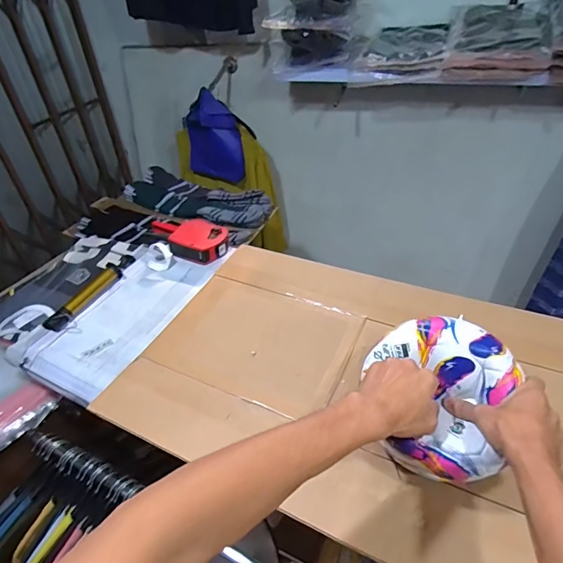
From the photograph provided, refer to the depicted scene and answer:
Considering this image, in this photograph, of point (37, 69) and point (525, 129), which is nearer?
point (525, 129)

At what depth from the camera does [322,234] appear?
6.750ft

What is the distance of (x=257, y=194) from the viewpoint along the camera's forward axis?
1.36 metres

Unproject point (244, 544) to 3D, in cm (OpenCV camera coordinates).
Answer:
(-10.9, 77.6, 118.6)

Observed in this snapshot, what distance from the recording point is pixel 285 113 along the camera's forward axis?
1.79 metres

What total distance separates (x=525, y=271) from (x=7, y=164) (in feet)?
7.85

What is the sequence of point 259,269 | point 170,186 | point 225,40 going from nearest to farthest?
point 259,269, point 170,186, point 225,40

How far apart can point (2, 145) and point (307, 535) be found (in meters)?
2.15

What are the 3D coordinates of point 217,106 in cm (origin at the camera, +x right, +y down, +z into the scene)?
(-25.3, -69.7, 159.7)

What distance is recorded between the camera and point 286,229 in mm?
2112

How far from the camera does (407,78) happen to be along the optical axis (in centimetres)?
130.0

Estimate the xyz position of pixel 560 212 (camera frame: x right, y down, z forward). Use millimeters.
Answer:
(1105, -273, 1593)

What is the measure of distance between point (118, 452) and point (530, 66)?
1488mm

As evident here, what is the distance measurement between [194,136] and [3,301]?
0.97 metres

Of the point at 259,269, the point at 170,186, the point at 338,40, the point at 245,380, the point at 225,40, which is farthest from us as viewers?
the point at 225,40

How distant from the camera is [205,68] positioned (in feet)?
6.12

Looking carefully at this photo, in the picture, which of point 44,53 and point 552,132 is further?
point 44,53

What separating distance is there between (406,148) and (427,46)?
0.47 meters

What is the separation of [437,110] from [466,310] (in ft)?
3.82

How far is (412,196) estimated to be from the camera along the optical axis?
1.86 m

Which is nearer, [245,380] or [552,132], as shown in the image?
[245,380]

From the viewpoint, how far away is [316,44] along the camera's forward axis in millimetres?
1353

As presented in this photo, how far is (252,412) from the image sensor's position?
2.148 ft
